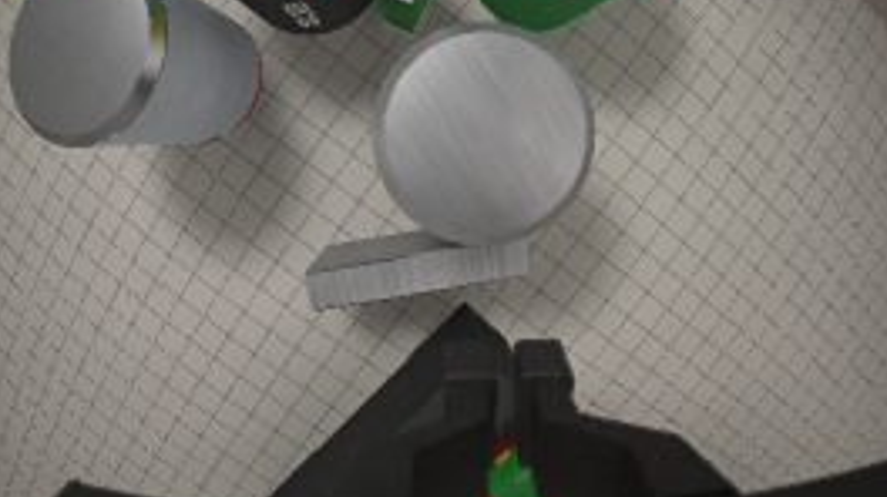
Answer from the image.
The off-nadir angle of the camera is 11 degrees.
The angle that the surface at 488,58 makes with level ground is 0 degrees.
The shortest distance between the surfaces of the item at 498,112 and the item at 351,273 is 10 millimeters.
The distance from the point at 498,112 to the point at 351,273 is 99 millimeters.
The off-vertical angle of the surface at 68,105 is 90 degrees.
